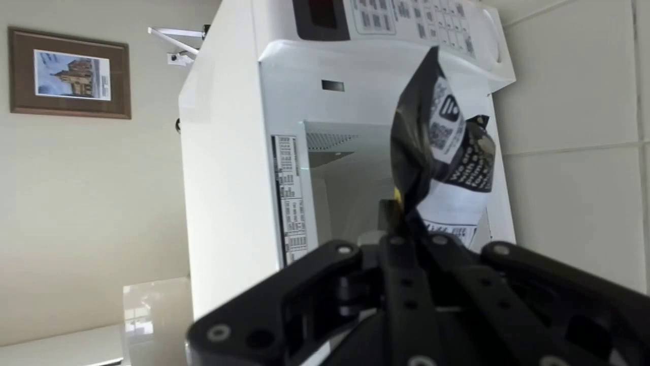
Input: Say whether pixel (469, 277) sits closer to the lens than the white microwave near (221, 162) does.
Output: yep
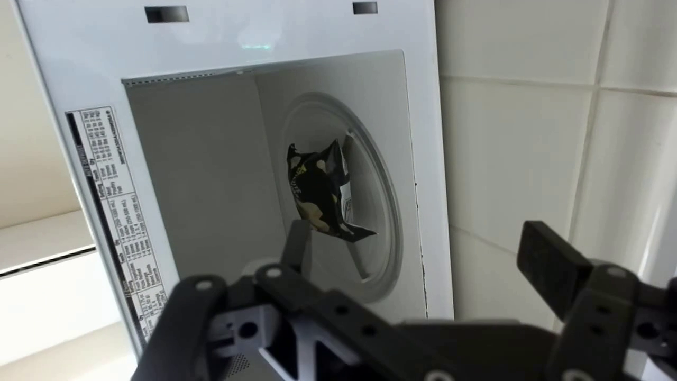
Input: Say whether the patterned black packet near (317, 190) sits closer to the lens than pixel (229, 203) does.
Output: yep
